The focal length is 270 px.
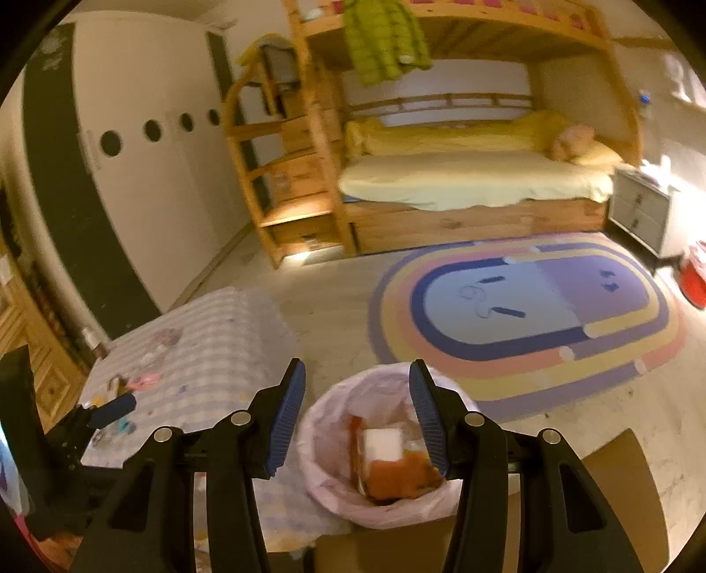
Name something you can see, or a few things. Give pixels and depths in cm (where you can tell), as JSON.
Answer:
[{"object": "colourful oval rug", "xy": [529, 308], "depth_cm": 82.4}, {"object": "grey nightstand", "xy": [640, 216]}, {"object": "cardboard box", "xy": [617, 476]}, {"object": "white bag", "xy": [326, 467]}, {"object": "wooden bunk bed", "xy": [463, 176], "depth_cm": 108.7}]

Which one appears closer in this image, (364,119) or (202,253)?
(202,253)

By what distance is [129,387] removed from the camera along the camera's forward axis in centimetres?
32.6

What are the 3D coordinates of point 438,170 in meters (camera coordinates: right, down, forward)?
(0.395, -0.628, 1.171)

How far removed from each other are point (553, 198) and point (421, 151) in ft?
3.46

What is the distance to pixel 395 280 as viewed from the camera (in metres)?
1.14

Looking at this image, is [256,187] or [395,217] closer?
[395,217]

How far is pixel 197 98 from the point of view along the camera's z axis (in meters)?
1.42

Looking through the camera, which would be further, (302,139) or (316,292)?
(302,139)

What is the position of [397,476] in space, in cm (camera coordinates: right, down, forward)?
(6.8, 29.2, 38.0)

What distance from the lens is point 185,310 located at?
0.49m

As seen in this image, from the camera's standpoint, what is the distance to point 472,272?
3.486ft

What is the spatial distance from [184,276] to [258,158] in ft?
5.20

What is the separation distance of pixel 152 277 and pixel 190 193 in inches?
26.72

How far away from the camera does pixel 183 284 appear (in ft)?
4.83

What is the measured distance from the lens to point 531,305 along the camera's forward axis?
0.83 metres

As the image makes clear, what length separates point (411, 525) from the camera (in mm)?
239

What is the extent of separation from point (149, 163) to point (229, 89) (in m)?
1.35
